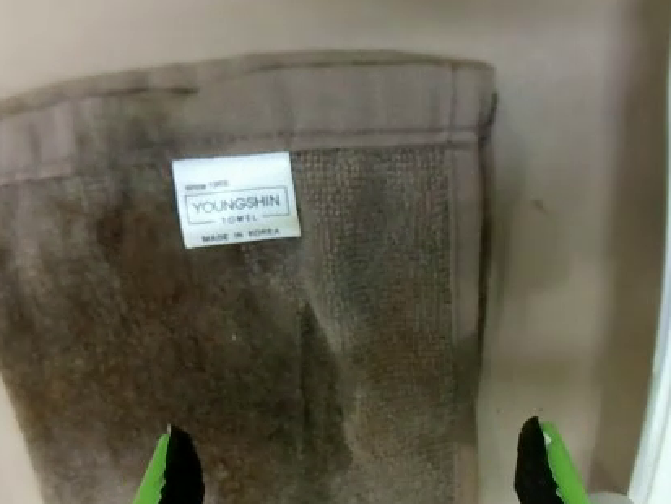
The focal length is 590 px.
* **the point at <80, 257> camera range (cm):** 16.2
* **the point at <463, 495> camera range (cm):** 16.6
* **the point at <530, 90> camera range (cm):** 14.3
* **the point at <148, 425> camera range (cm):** 17.8
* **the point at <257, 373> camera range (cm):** 16.6
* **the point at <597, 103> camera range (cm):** 14.2
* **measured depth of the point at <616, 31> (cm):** 13.5
